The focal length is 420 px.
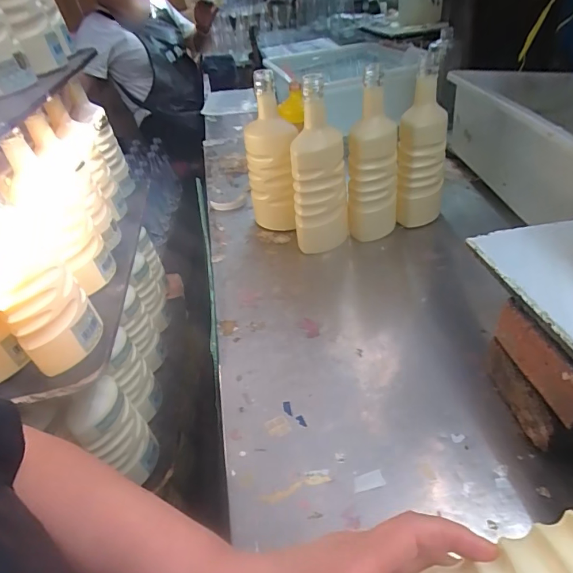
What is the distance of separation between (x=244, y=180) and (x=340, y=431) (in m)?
0.63

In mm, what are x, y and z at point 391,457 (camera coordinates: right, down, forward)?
(100, 163, 399)

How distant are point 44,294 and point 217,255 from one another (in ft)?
0.96

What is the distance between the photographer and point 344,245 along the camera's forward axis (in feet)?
2.32

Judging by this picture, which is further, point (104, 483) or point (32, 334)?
point (32, 334)

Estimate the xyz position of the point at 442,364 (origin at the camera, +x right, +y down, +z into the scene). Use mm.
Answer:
(179, 89, 480)

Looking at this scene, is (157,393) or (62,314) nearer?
(62,314)

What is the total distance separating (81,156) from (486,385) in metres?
0.64

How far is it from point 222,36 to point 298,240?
1.08m

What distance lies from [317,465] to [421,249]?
1.314 feet

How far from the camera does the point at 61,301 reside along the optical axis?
0.47 metres

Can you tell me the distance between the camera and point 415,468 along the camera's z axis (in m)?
0.39

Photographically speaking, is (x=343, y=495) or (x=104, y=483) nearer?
(x=104, y=483)

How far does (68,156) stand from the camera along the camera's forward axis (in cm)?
61.4

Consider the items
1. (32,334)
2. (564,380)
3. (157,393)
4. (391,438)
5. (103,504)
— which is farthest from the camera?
(157,393)

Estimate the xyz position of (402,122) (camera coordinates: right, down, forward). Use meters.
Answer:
(0.173, -0.245, 0.625)

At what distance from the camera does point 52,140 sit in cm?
59.2

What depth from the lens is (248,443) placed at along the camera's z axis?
1.391ft

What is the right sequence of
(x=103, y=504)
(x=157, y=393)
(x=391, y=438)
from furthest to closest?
(x=157, y=393) > (x=391, y=438) > (x=103, y=504)

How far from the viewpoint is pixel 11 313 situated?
0.44 metres

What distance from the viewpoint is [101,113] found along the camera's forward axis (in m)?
0.75

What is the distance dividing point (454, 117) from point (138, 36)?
909mm

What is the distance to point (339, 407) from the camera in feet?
1.47
